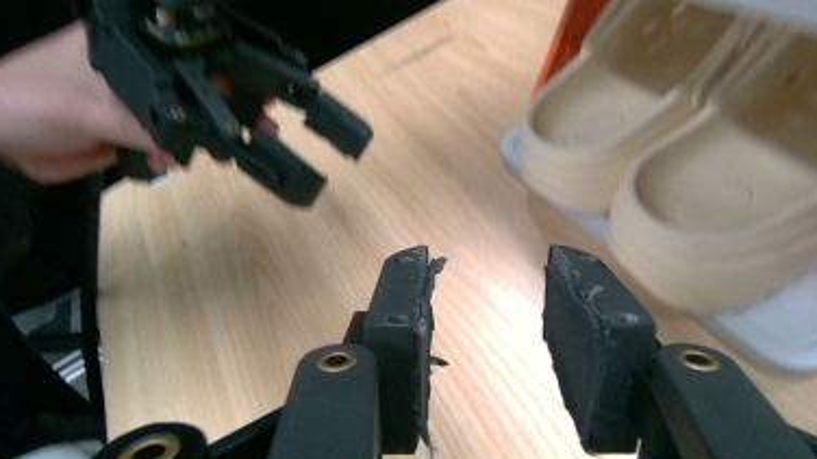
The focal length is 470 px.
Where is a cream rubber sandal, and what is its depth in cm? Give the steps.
Location: (770, 188)
Edges: (724, 83), (816, 265)
Apparent size = sqrt((816 - 724)^2 + (265 - 83)^2) = 204 px
Real size ≈ 10.2 cm
Depth = focal length * real size / apparent size = 470 * 10.2 / 204 = 23.5 cm
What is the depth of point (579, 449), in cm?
22.6
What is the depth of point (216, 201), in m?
0.42
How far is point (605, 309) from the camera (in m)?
0.08
